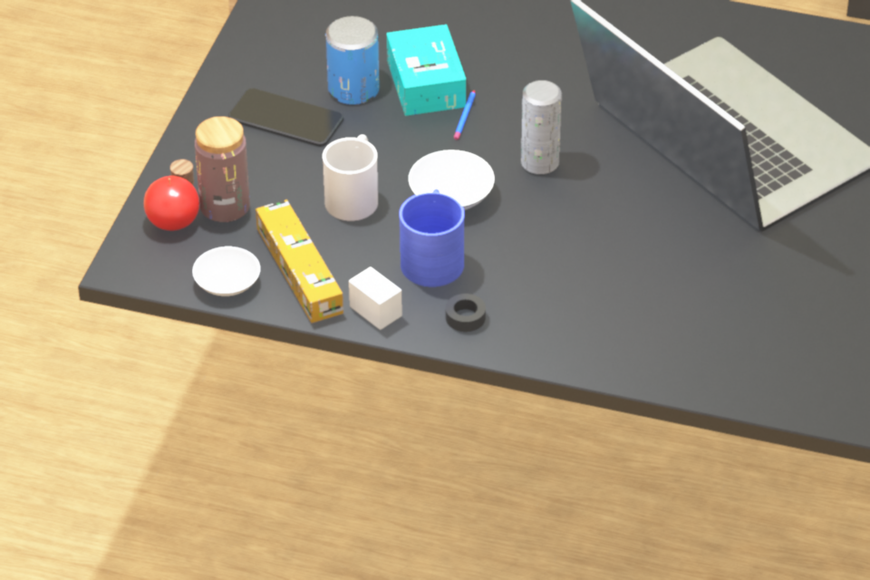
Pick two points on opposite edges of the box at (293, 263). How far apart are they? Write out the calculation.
True size: about 5.3 cm
Endpoints: (282, 270), (316, 251)
Apparent size = sqrt((316 - 282)^2 + (270 - 251)^2) = 39 px
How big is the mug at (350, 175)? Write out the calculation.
True size: about 11.4 cm
Endpoints: (349, 137), (352, 220)
Apparent size = sqrt((352 - 349)^2 + (220 - 137)^2) = 83 px
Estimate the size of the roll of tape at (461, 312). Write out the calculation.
True size: about 5.2 cm
Endpoints: (446, 312), (485, 312)
Apparent size = 485 - 446 = 39 px
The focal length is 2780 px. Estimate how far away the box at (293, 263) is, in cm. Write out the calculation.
Depth = focal length * true size / apparent size = 2780 * 5.3 / 39 = 377.8 cm
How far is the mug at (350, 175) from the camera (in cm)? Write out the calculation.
Depth = focal length * true size / apparent size = 2780 * 11.4 / 83 = 381.8 cm
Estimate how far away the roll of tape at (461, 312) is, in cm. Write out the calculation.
Depth = focal length * true size / apparent size = 2780 * 5.2 / 39 = 370.7 cm
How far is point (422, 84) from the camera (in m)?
3.96
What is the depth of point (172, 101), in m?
5.14
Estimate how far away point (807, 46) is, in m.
4.10
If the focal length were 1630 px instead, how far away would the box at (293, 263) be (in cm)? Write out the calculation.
Depth = focal length * true size / apparent size = 1630 * 5.3 / 39 = 221.5 cm
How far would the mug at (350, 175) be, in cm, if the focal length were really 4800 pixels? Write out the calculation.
Depth = focal length * true size / apparent size = 4800 * 11.4 / 83 = 659.3 cm
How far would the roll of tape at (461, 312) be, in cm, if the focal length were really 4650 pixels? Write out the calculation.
Depth = focal length * true size / apparent size = 4650 * 5.2 / 39 = 620.0 cm
